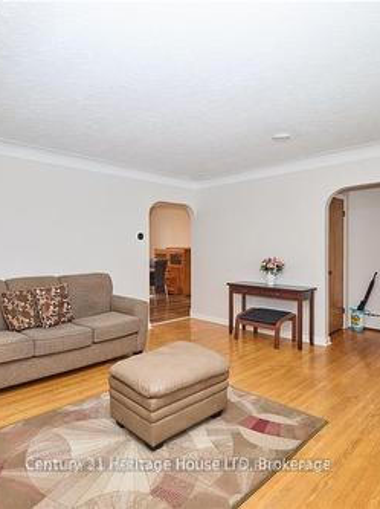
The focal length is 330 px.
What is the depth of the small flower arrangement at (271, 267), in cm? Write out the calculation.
Endpoints: (259, 266), (285, 266)
Actual size ≈ 37.7 cm
Size in the image = 285 - 259 = 26 px
Distance from the camera = focal length · actual size / size in the image = 330 · 37.7 / 26 = 478.5 cm
